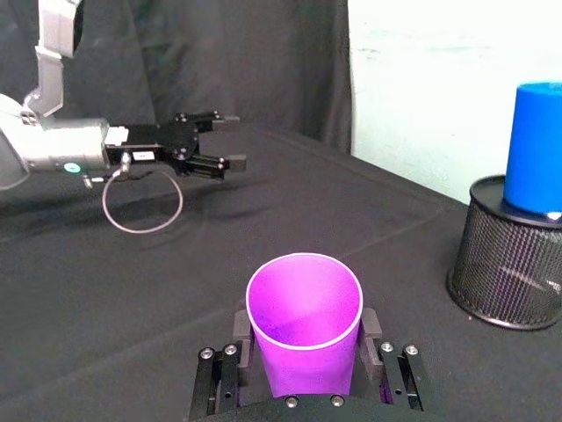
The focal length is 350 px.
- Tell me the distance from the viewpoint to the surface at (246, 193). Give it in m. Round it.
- 0.52 metres
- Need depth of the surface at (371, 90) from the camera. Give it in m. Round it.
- 0.93 metres
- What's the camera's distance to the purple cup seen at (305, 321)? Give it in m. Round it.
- 0.18 metres
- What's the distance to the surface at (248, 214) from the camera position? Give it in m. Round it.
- 0.46 metres
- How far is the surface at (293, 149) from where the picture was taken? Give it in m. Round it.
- 0.68 metres
